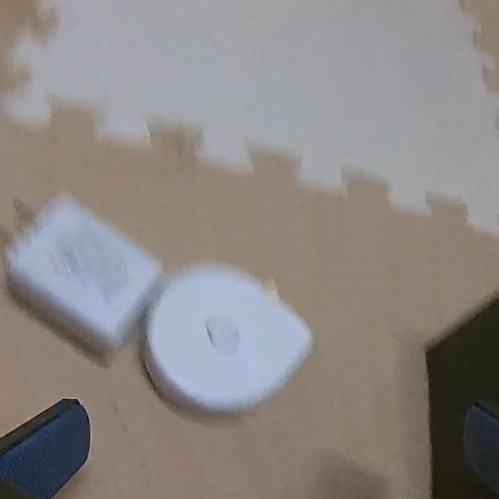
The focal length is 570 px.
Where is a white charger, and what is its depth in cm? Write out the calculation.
Location: (72, 268)
Opposite edges: (48, 320), (113, 229)
Apparent size = sqrt((113 - 48)^2 + (320 - 229)^2) = 112 px
Physical size: about 3.9 cm
Distance = focal length * physical size / apparent size = 570 * 3.9 / 112 = 19.8 cm
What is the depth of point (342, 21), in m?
0.34
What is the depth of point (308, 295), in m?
0.23
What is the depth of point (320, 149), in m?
0.28
